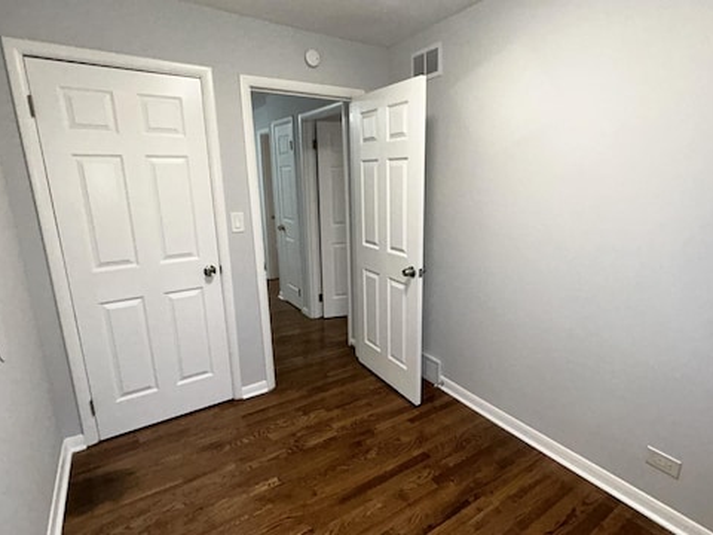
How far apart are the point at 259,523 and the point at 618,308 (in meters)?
1.83

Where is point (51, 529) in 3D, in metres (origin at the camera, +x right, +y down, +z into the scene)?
(-1.22, 1.06, 1.61)

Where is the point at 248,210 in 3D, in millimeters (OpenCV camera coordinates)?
(-666, -358, 2442)

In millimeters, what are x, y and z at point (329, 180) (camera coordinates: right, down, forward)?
(-257, -847, 3767)

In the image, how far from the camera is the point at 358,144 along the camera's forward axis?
2.67 m

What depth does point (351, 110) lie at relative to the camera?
2.69 metres

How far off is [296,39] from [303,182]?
4.87 ft

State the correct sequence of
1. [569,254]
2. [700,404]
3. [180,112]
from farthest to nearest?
[180,112] → [569,254] → [700,404]

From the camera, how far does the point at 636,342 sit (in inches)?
63.4

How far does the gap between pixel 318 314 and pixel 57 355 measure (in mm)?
2326

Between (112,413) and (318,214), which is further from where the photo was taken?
(318,214)

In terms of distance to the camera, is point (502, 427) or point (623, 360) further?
point (502, 427)

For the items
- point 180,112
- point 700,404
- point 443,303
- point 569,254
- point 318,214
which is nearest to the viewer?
point 700,404

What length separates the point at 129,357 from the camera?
226cm

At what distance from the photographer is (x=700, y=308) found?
4.59ft

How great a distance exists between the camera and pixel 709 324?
138cm

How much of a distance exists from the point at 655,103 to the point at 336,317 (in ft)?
10.6

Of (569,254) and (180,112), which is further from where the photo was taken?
(180,112)

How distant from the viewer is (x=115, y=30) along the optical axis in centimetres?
196

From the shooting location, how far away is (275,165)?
14.5 feet

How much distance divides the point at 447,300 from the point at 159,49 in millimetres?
2197

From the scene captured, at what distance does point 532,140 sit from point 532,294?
0.80 meters

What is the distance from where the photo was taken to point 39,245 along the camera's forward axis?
1.97 metres
